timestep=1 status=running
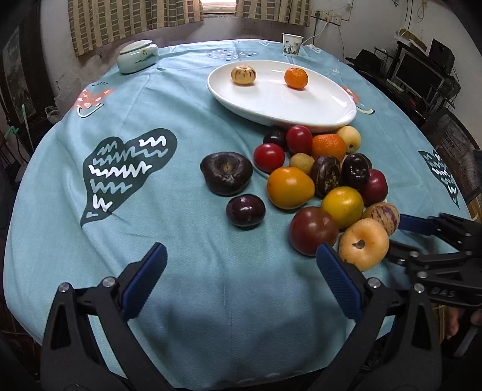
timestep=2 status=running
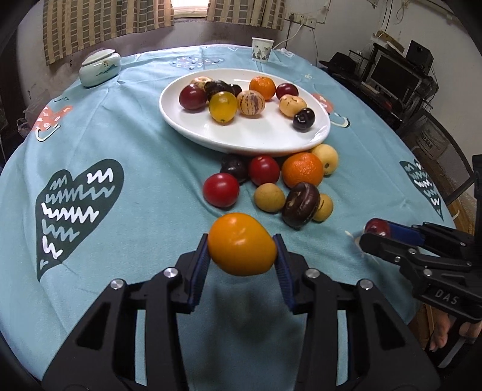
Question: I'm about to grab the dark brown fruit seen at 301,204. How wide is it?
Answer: Around 0.028 m.

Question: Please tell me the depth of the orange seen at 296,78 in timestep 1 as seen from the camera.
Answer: Around 0.290 m.

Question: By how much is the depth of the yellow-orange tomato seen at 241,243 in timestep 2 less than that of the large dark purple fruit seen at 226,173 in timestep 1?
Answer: 0.074 m.

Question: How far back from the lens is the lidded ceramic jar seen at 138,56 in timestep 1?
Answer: Around 0.361 m.

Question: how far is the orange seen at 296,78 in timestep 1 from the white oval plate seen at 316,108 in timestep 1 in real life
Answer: Around 0.077 m.

